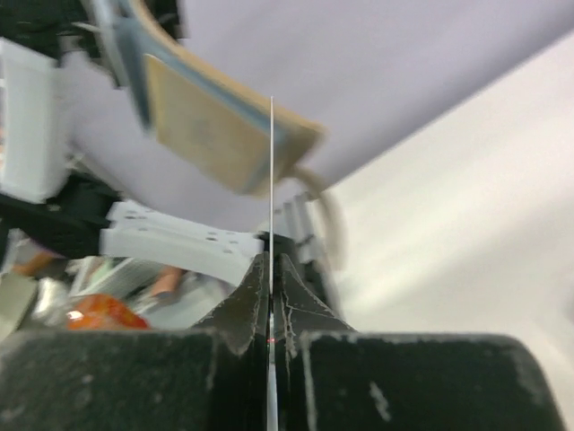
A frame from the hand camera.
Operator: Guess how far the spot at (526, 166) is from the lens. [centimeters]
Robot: 54.5 centimeters
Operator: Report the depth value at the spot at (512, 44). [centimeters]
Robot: 71.9 centimeters
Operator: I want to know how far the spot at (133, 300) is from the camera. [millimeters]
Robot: 992 millimeters
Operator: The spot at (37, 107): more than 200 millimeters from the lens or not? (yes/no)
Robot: Yes
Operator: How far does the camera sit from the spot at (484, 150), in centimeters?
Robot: 61.4 centimeters
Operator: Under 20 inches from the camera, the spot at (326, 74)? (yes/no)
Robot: No
